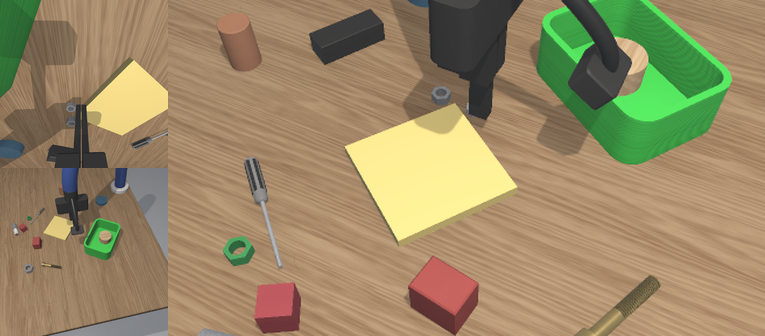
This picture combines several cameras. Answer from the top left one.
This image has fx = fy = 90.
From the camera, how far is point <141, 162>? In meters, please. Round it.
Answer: Point <141, 162> sits about 0.31 meters away.
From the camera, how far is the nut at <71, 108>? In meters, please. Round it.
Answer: The nut at <71, 108> sits about 0.13 meters away.
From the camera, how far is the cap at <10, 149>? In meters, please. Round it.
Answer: The cap at <10, 149> sits about 0.17 meters away.
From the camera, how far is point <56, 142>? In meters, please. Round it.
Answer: Point <56, 142> sits about 0.20 meters away.
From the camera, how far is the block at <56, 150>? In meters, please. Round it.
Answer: The block at <56, 150> sits about 0.19 meters away.
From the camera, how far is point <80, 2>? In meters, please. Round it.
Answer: Point <80, 2> sits about 0.07 meters away.
